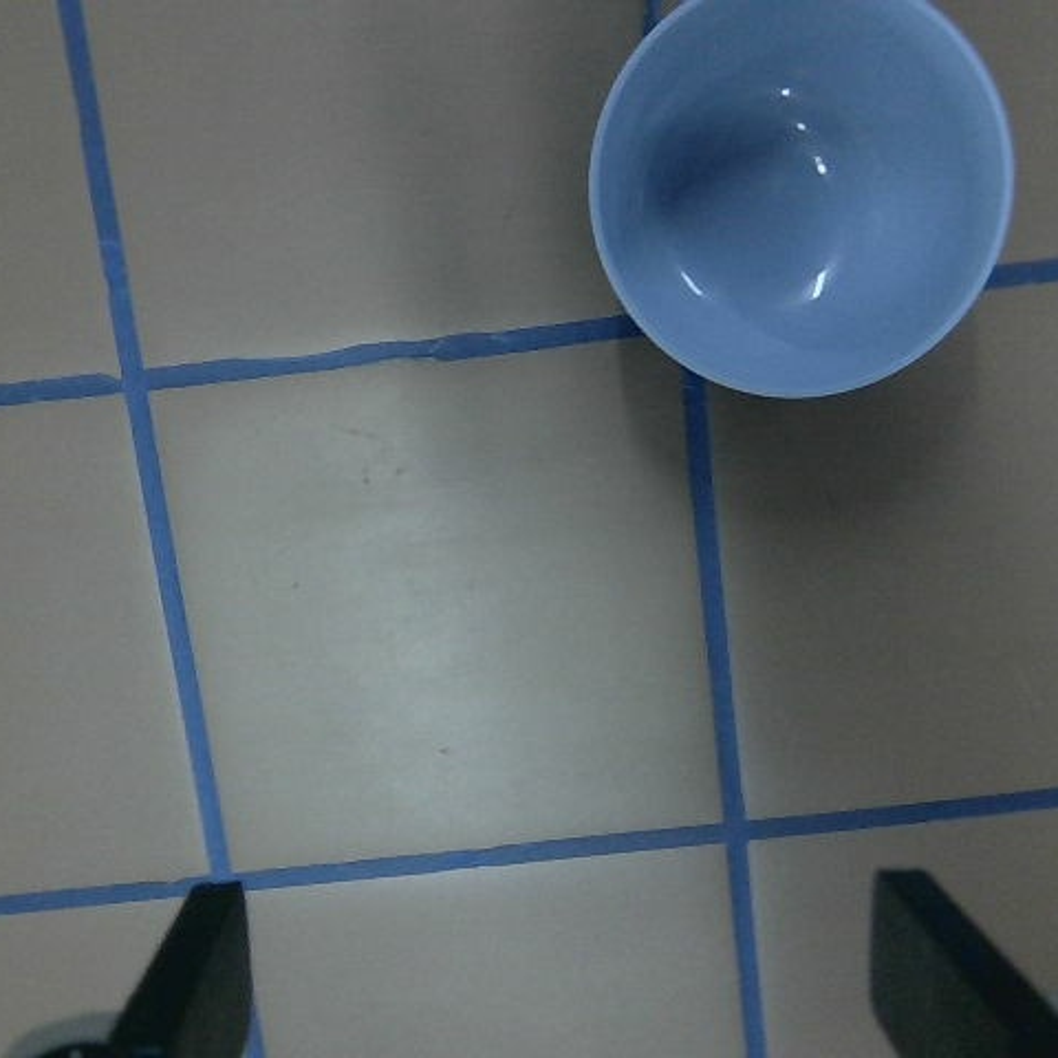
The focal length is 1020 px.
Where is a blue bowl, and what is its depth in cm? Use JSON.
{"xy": [803, 170], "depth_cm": 41.7}
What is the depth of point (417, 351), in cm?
44.1
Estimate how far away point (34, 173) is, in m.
0.432
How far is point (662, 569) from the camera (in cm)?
45.6
